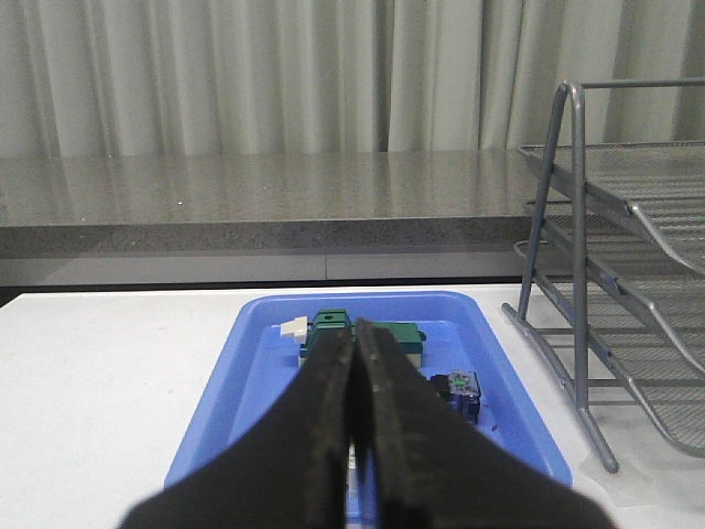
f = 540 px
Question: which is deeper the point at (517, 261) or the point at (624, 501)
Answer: The point at (517, 261).

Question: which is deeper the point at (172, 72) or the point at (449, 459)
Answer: The point at (172, 72).

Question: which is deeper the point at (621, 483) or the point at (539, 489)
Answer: The point at (621, 483).

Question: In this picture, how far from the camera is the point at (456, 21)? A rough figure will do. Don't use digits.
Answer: One hundred thirteen centimetres.

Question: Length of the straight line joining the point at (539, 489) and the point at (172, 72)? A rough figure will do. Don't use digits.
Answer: One hundred twenty-six centimetres.

